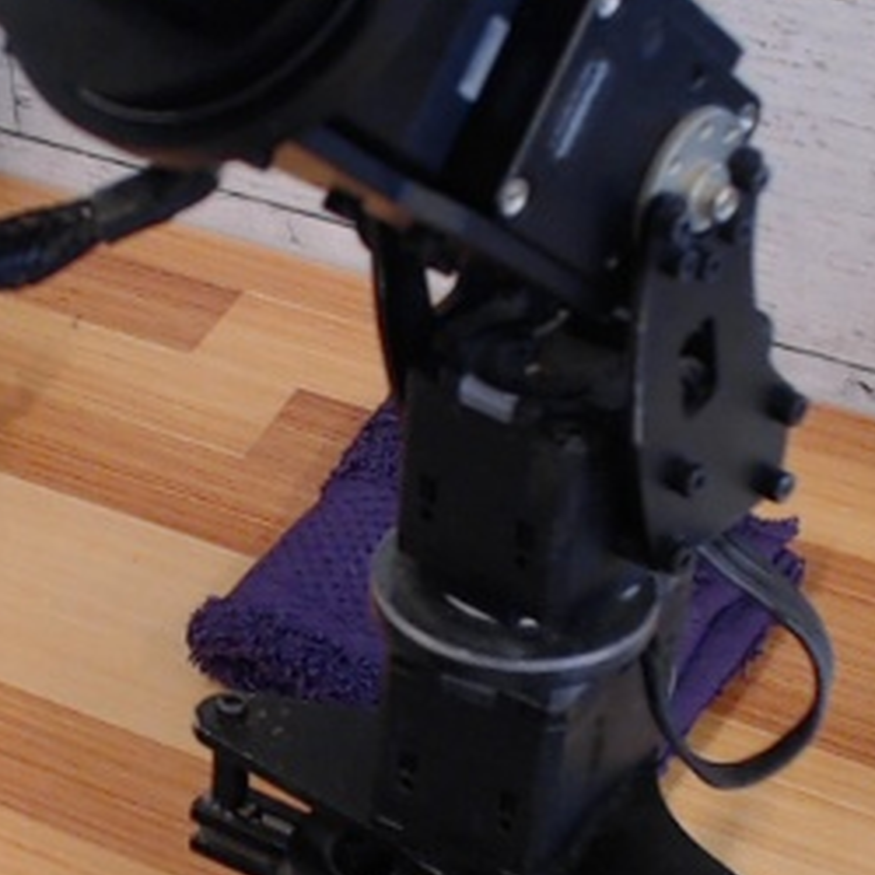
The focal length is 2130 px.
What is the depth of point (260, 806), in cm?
35.0
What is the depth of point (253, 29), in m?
0.179
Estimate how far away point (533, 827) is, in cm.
30.0
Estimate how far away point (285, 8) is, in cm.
17.8
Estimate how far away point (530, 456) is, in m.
0.268
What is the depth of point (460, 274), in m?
0.290
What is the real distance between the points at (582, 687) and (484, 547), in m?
0.026
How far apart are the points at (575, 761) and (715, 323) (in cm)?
7.0
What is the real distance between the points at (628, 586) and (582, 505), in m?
0.024
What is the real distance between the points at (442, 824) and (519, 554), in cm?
5.1
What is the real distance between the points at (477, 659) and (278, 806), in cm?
7.9
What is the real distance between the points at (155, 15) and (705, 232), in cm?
9.2
